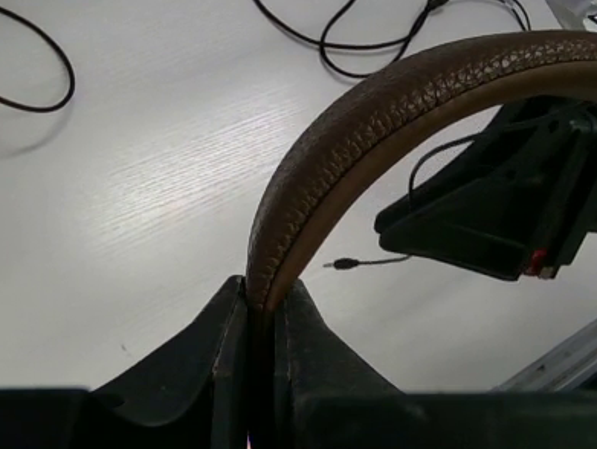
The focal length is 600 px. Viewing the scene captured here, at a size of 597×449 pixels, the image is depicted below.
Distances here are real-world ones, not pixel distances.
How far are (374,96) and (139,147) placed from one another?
16.95 inches

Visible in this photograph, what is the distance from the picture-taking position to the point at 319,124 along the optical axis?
0.410 ft

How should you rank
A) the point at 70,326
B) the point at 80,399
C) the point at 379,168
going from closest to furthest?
the point at 80,399 < the point at 379,168 < the point at 70,326

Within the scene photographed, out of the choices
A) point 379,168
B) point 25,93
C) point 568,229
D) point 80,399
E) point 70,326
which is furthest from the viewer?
point 25,93

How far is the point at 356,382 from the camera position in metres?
0.081

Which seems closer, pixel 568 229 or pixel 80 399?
pixel 80 399

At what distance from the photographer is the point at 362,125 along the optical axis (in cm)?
11.6

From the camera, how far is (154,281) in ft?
1.625

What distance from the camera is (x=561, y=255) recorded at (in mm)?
329

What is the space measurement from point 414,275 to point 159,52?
0.313 metres

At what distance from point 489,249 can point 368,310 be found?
0.710 ft

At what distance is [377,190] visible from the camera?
573 millimetres

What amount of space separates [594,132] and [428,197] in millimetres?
90

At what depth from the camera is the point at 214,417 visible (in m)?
0.073

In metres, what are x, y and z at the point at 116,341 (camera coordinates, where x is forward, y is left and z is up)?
(0.476, 0.146, -0.094)

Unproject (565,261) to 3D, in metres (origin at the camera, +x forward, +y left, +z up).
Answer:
(0.334, -0.149, -0.021)

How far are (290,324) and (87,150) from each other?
0.443 m

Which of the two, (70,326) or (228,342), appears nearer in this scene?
(228,342)

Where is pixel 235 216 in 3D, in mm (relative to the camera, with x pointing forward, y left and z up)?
(528, 55, 7)

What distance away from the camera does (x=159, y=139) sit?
0.525 metres

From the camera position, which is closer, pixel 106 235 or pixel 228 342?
pixel 228 342

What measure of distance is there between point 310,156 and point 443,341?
471 millimetres

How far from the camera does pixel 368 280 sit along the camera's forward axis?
549 mm
